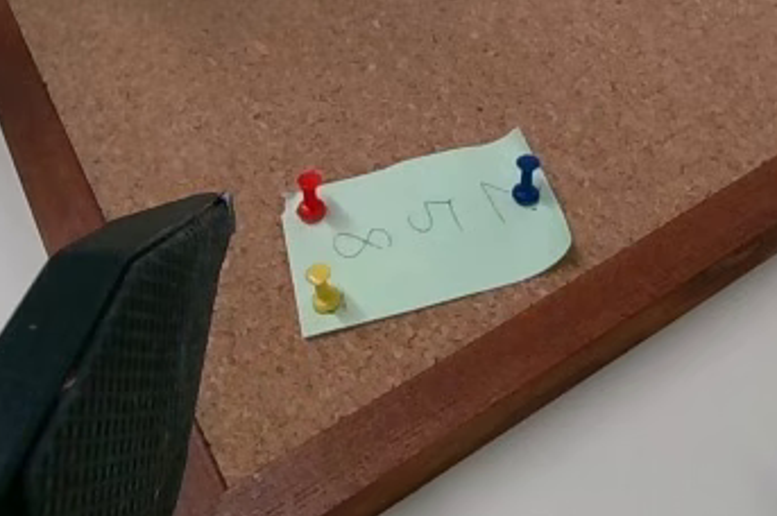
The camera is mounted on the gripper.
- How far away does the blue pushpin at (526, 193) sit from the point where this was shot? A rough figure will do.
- about 0.25 m
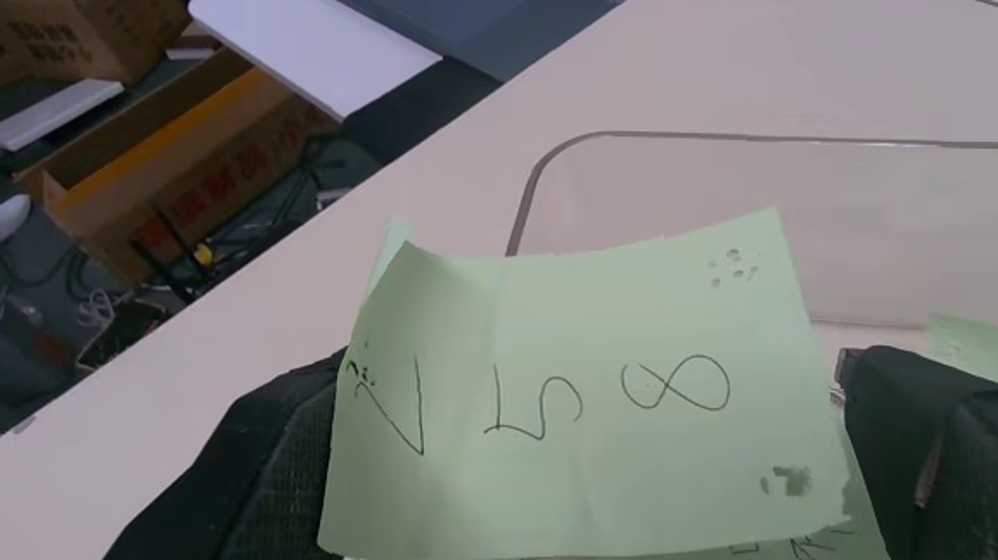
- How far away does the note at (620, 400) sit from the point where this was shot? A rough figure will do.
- about 0.10 m
